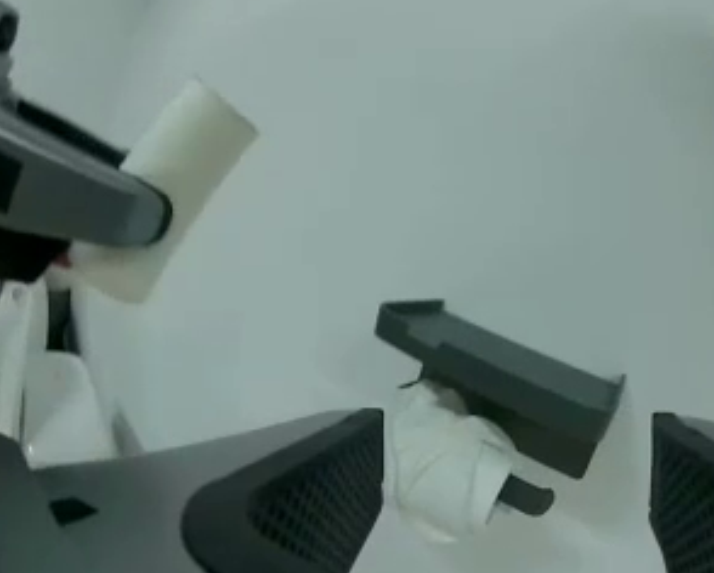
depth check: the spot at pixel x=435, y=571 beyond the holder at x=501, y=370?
yes
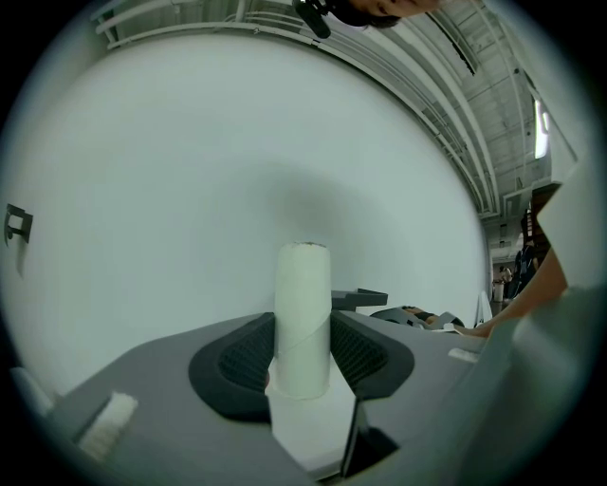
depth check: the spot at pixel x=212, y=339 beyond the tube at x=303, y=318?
no
